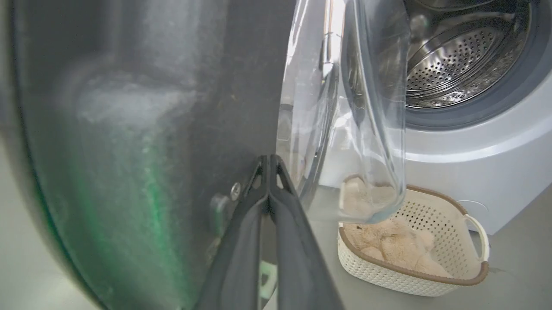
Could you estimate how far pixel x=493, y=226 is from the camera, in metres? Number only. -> 0.538
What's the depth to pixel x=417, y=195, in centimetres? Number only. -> 54.8
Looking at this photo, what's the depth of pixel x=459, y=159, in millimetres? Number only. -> 468
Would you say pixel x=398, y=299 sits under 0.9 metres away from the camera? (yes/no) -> Yes
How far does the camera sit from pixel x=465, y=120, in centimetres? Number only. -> 43.2
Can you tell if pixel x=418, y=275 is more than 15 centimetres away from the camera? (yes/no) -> Yes
